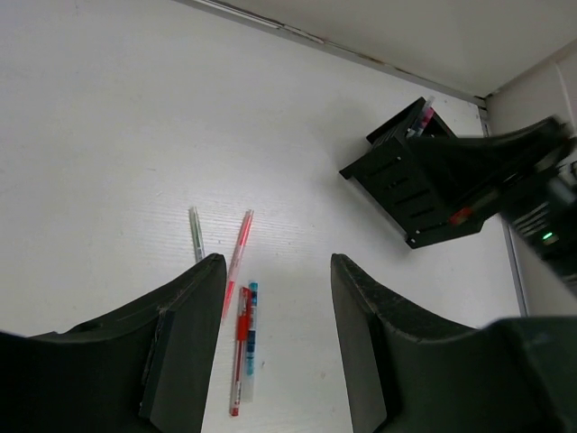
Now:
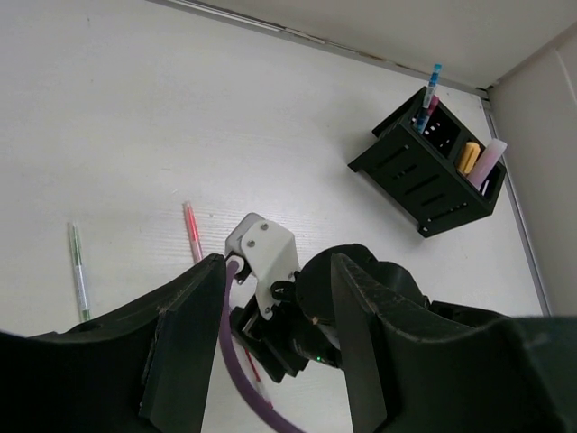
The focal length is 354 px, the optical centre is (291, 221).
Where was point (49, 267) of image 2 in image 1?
[23, 268]
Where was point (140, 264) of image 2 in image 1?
[119, 268]
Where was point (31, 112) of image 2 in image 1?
[10, 103]
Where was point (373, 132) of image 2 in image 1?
[367, 138]
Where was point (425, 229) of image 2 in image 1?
[412, 240]
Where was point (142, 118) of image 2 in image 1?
[129, 115]
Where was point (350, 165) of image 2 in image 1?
[341, 172]
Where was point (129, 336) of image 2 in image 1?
on the gripper
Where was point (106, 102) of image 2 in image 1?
[92, 96]
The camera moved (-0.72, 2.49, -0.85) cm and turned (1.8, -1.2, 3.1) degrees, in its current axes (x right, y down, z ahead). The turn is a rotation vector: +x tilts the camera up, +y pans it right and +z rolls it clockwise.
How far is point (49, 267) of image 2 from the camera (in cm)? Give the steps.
Same point in image 1: (23, 268)
Lens distortion: small
Corrected for the turn = (23, 268) rotated by (-1.8, 1.2, -3.1) degrees = (36, 293)
Disparity in y = 293 - 267 = 26 px
Pixels from centre = 293 - 221 = 72 px
Depth = (focal length * move down - pixels from centre * move ahead) / disparity = (354 * 2.49 - 72 * (-0.85)) / 26 = (881.46 - (-61.2)) / 26 = 942.66 / 26 = 36.3 cm
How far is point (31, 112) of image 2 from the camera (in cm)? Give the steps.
Same point in image 1: (10, 103)
Lens distortion: small
Corrected for the turn = (10, 103) rotated by (-1.8, 1.2, -3.1) degrees = (19, 132)
Disparity in y = 132 - 112 = 20 px
Pixels from centre = 132 - 221 = -89 px
Depth = (focal length * move down - pixels from centre * move ahead) / disparity = (354 * 2.49 - (-89) * (-0.85)) / 20 = (881.46 - 75.65) / 20 = 805.81 / 20 = 40.3 cm
